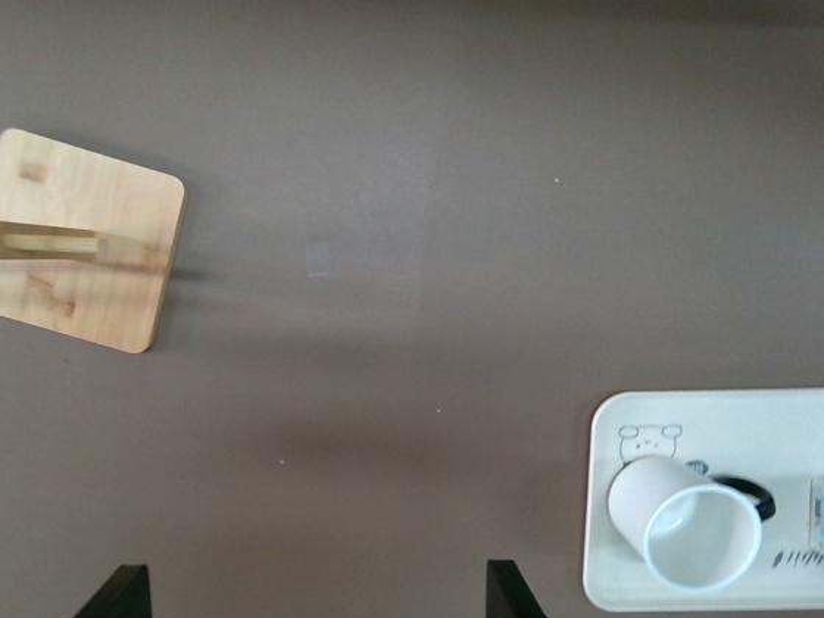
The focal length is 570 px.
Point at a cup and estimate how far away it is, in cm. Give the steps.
Position in the image: (692, 523)
Endpoints: (668, 585), (699, 474)
Size in pixels = √((699 - 668)² + (585 - 474)²) = 115 px
Physical size ≈ 9.9 cm
Distance from the camera = focal length × physical size / size in pixels = 570 × 9.9 / 115 = 49.1 cm
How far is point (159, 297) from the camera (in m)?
0.505
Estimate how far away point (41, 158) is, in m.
0.486
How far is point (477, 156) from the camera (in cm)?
49.4
